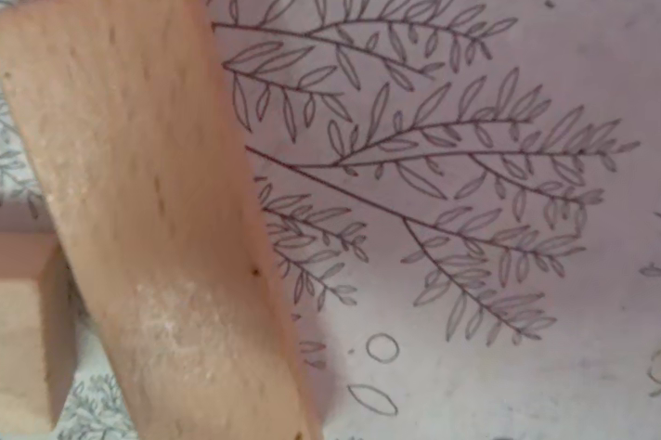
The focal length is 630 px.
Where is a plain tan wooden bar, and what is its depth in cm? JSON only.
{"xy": [152, 214], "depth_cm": 9.3}
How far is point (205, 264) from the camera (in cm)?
9.6
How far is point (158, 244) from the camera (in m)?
0.095
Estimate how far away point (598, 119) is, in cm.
10.6
